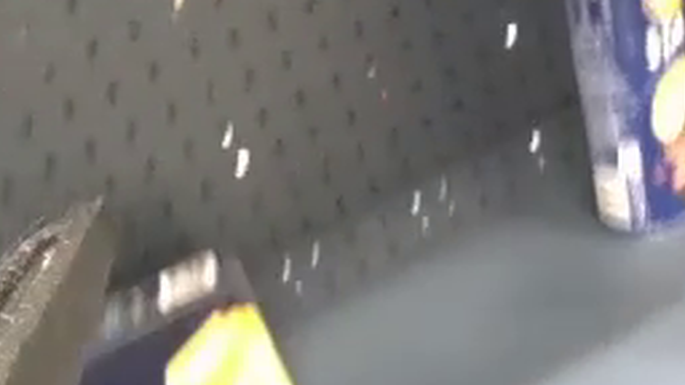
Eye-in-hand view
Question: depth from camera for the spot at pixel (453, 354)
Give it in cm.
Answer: 50.5

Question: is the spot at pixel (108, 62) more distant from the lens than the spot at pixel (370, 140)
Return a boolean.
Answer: false

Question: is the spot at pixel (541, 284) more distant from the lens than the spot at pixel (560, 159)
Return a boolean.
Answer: false

